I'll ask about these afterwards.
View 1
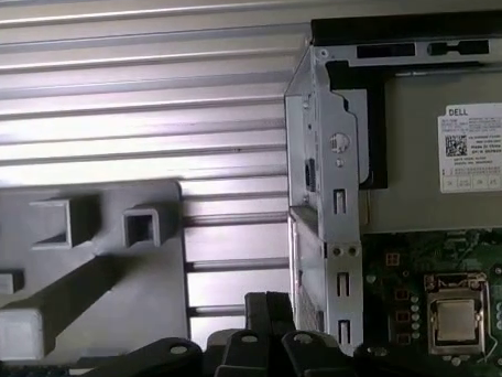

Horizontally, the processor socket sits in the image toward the right.
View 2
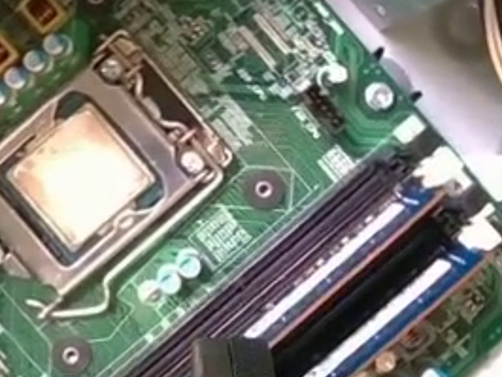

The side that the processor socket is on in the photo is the left.
